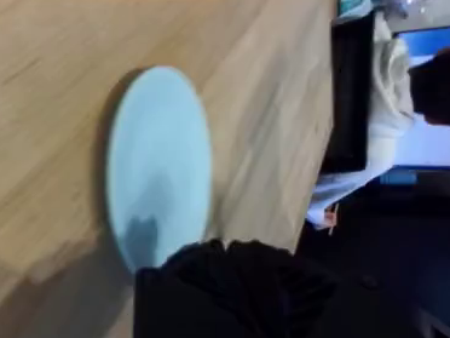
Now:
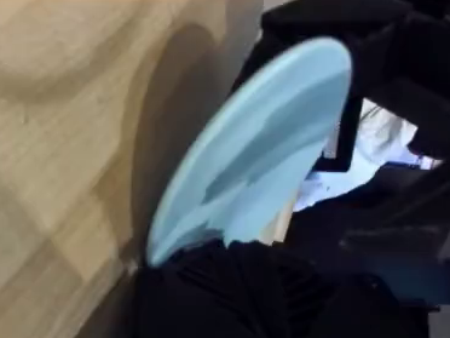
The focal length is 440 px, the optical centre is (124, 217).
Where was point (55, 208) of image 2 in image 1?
out of view
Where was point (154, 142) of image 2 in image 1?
[85, 153]
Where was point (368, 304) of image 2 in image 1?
on the gripper
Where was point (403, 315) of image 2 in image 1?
on the gripper
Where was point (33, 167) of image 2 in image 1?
out of view
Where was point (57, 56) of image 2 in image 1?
out of view
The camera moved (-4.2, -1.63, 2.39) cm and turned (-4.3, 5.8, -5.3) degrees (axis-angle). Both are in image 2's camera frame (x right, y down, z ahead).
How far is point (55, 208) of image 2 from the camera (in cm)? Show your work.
In image 1: out of view, so can't triangulate
Depth ≈ 10.8 cm
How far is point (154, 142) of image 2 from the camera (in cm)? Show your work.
In image 1: (85, 153)
Lens distortion: small
Corrected for the turn = (85, 153) rotated by (4.3, -5.8, 5.3) degrees = (47, 112)
Shift in x = 47 - 154 = -107 px
Pixels from centre = 47 - 124 = -77 px
Depth = (focal length × move right - pixels from centre × move ahead) / shift = (440 × (-4.2) - (-77) × 2.39) / (-107) = (-1848 - (-184.03)) / (-107) = -1663.97 / (-107) = 15.6 cm
